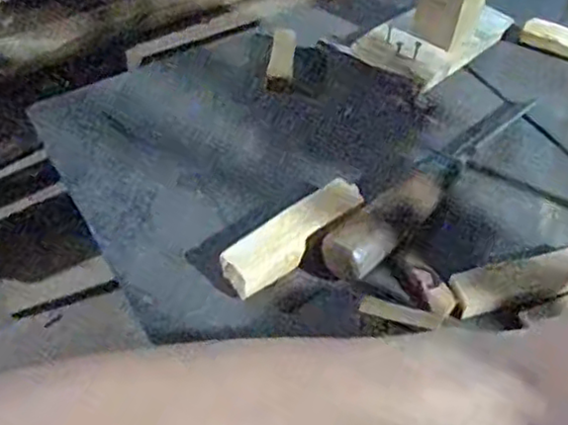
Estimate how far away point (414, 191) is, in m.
0.443
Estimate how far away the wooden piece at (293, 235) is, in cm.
42.1
